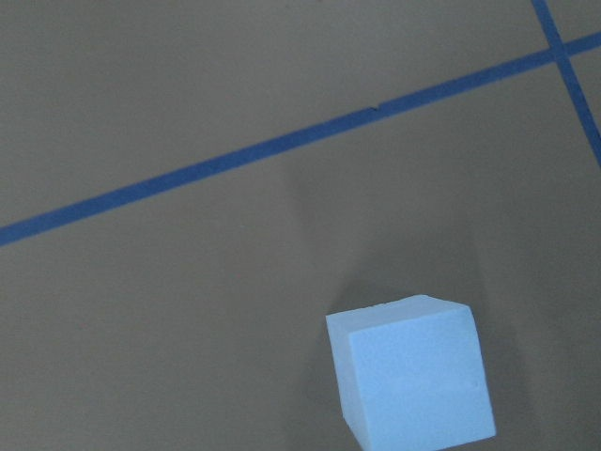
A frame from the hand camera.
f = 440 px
Q1. Hey, which is nearer the camera, the point at (479, 414) or the point at (408, 13)? Reply in plain English.
A1. Of the two, the point at (479, 414) and the point at (408, 13), the one nearest the camera is the point at (479, 414).

